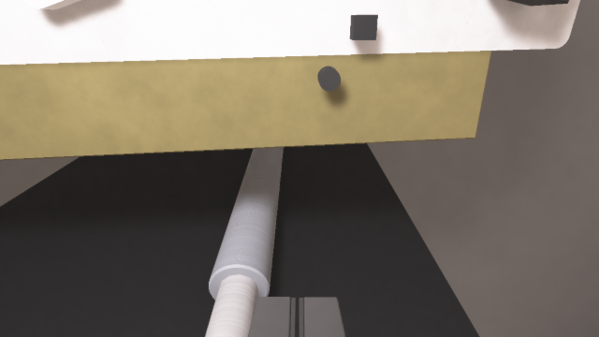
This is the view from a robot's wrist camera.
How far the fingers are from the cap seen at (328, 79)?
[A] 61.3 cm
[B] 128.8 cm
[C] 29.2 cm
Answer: [C]
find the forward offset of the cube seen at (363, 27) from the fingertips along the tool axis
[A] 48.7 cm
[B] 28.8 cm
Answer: [B]
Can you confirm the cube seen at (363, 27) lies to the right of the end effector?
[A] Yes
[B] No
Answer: [A]
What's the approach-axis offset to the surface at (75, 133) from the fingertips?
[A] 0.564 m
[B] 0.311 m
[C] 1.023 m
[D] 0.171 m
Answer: [B]
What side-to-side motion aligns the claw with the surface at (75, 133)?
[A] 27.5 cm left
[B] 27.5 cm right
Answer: [A]
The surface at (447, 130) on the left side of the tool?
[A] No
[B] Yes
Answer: [A]
